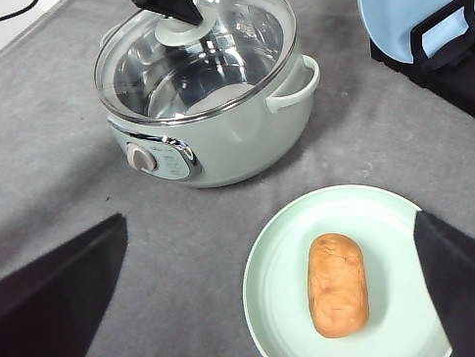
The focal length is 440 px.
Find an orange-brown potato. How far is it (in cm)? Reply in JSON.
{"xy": [337, 280], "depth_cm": 38.1}
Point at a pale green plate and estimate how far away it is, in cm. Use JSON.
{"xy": [403, 328], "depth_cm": 39.0}
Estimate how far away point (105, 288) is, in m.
0.111
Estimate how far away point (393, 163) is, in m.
0.508
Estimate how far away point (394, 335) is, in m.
0.387
